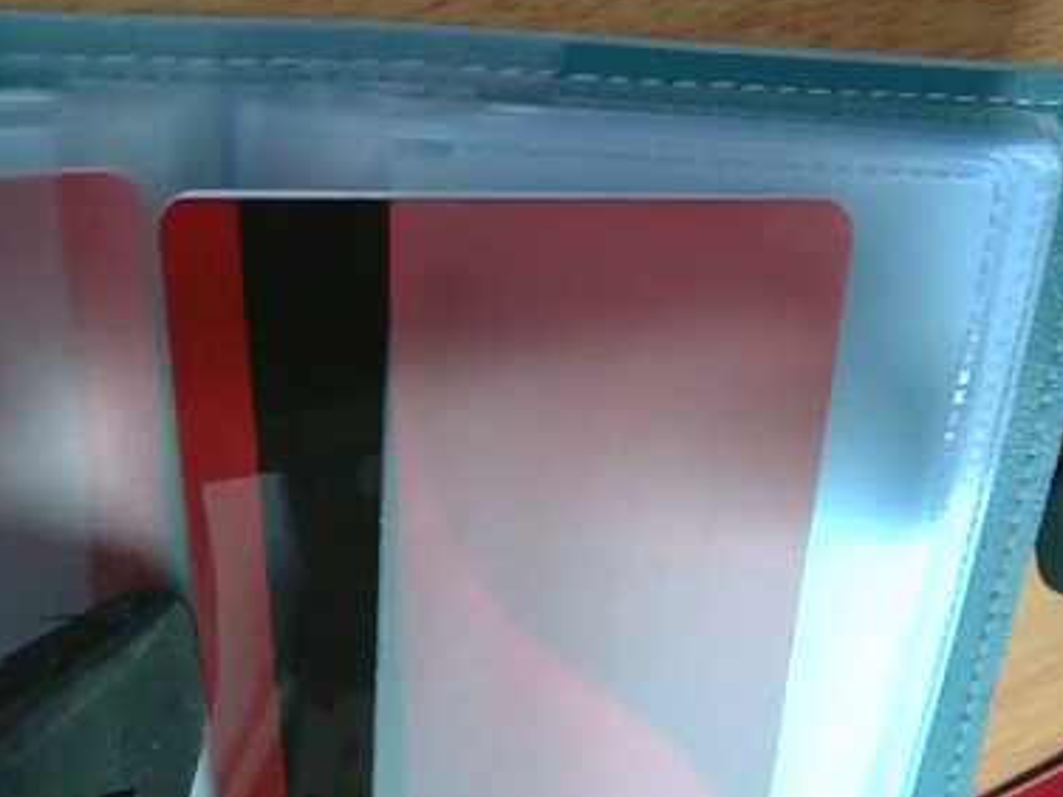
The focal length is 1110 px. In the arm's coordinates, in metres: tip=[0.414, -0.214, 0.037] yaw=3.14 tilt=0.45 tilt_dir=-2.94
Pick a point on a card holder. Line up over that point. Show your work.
Card holder: pixel (973, 176)
Going straight down, the gripper lands at: (602, 589)
Gap right in the picture: about 0.037 m
Gap up in the picture: about 0.036 m
Picture right, in the arm's axes = (cos(yaw), sin(yaw)) = (cos(3.14), sin(3.14)) = (-1.000, 0.002)
Picture up, in the arm's axes = (-sin(yaw), cos(yaw)) = (-0.002, -1.000)
Move = gap right * picture right + gap up * picture up = 0.037 * (-1.000, 0.002) + 0.036 * (-0.002, -1.000) = (-0.037, -0.036) m
New position = tip + move = (0.414, -0.214) + (-0.037, -0.036) = (0.377, -0.250) m
Length of the move = sqrt((-0.037)^2 + (-0.036)^2) = 0.052 m
Lined up before moving (within 0.02 m)? 0.052 >= 0.02, so no
